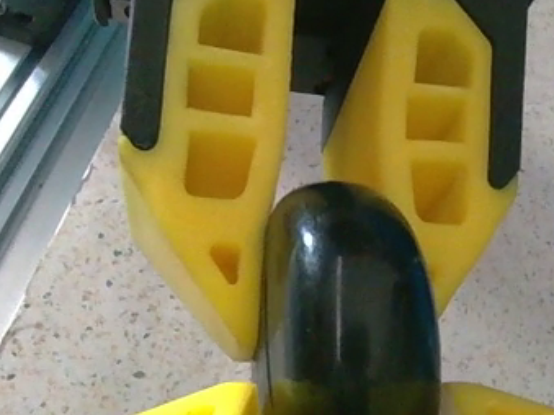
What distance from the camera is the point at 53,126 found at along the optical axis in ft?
1.211

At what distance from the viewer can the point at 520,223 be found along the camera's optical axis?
0.395 metres

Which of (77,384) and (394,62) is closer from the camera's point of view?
(394,62)

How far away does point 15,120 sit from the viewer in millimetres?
362

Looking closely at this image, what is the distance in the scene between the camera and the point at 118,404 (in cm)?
29.7

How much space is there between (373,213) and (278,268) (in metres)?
0.015

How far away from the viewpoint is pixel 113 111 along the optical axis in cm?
38.0

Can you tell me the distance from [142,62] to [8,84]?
1.002 ft

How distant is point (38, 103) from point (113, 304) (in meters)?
0.131

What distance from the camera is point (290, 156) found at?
15.11 inches

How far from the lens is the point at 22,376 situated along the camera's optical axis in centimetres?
29.5

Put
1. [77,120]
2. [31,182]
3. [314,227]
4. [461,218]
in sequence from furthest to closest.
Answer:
[77,120] > [31,182] > [461,218] > [314,227]

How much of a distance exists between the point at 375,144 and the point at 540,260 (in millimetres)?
313

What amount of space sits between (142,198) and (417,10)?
0.055 metres

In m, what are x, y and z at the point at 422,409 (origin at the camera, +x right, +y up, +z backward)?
(0.018, -0.024, -0.077)

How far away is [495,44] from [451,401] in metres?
0.062

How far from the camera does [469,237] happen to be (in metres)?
0.104

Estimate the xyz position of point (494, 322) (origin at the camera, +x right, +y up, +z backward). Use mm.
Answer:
(123, -65, -355)

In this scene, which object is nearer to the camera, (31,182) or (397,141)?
(397,141)

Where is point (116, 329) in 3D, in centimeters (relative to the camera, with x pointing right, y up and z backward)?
(-7.5, -5.7, -31.4)

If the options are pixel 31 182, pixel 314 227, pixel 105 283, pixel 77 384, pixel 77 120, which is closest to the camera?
pixel 314 227

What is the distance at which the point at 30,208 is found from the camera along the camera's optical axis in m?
0.341
